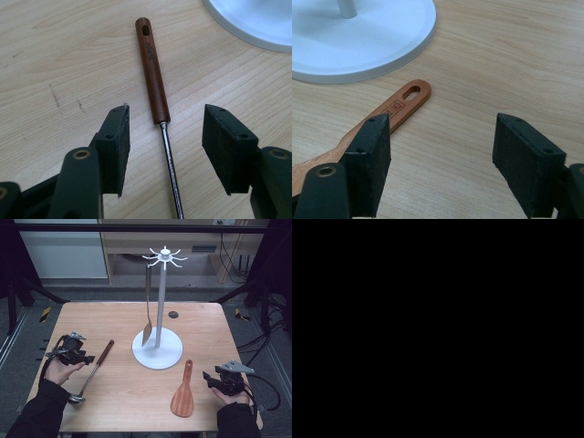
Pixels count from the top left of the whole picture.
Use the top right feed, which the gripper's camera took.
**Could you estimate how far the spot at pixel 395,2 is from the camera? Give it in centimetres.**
roughly 28 centimetres

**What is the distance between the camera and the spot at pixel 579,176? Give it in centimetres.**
roughly 7 centimetres

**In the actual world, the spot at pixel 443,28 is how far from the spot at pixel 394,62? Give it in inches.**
roughly 3 inches

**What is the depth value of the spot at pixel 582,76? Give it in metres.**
roughly 0.23 metres

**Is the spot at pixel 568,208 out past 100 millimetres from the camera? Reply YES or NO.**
NO

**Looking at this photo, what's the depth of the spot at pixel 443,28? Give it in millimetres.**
roughly 274 millimetres

